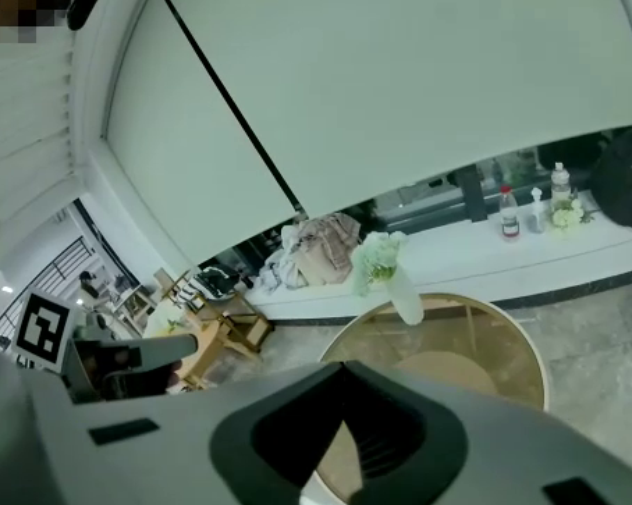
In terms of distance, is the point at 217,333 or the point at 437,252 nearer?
the point at 437,252

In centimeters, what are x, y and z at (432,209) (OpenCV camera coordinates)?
(61.8, -23.8, 100.8)

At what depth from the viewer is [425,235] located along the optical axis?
93.7 cm

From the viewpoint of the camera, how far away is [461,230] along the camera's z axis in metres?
0.80

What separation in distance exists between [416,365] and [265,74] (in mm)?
1345

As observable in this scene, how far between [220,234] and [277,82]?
1194 millimetres

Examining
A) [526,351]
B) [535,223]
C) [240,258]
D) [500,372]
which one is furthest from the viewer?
[240,258]

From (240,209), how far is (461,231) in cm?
128.7

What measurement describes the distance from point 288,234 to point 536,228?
3.779 feet

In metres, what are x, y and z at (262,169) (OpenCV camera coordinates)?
(-0.294, -0.448, 1.091)

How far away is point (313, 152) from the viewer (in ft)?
3.00

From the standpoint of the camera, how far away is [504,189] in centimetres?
50.0

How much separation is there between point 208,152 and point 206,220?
596 mm

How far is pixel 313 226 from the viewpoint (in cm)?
105.8

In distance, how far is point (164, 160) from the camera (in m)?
1.42

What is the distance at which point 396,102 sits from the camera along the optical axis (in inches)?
25.03

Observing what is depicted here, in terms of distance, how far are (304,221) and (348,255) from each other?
1.120 ft

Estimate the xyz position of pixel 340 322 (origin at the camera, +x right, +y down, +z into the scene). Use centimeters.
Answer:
(15.4, 45.9, 132.9)

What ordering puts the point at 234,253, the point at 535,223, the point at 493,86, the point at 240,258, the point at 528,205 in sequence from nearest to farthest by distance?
the point at 493,86 < the point at 535,223 < the point at 528,205 < the point at 240,258 < the point at 234,253

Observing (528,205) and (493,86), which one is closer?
(493,86)

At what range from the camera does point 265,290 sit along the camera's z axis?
1.45 metres

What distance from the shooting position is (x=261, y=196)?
3.987 feet

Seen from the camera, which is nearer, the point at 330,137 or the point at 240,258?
the point at 330,137
